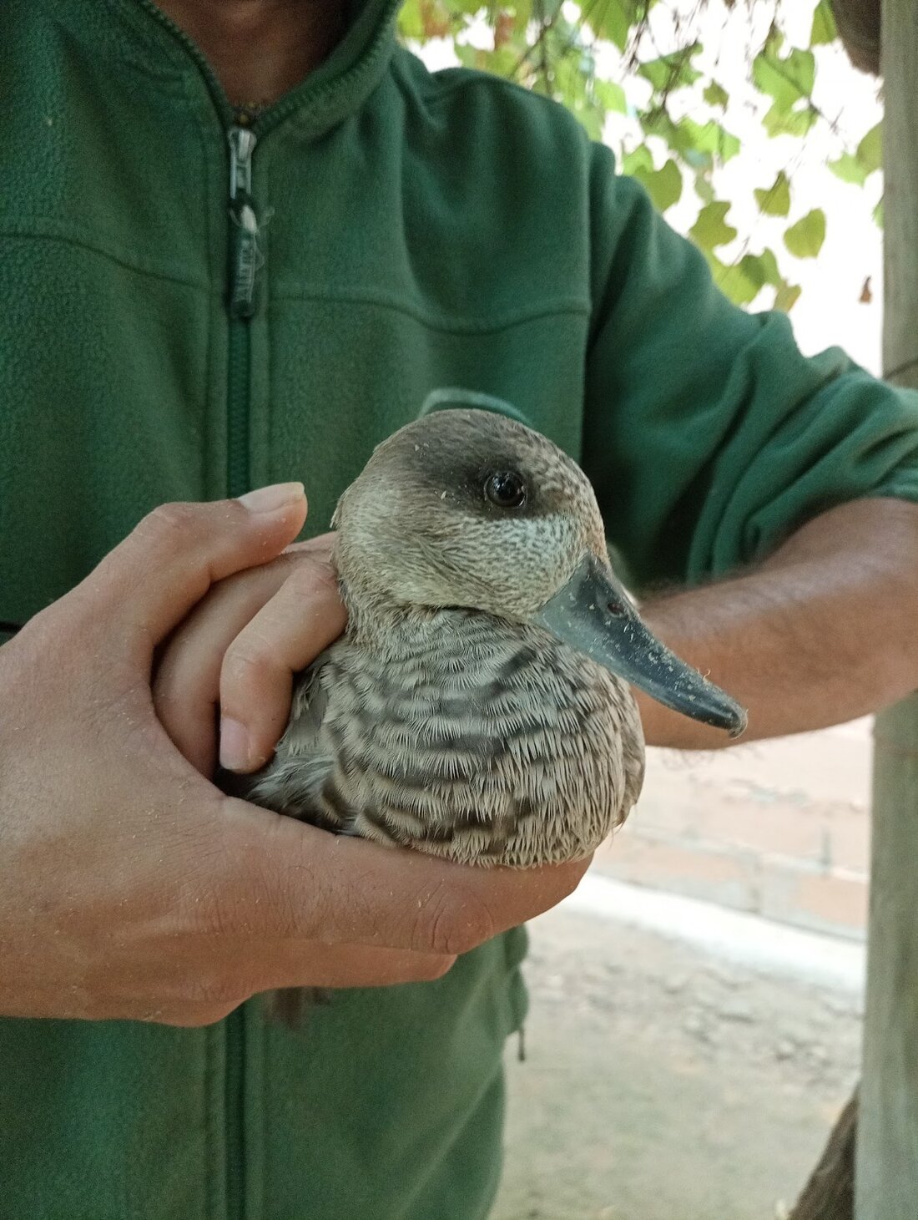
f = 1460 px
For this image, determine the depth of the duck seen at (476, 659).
310 millimetres.
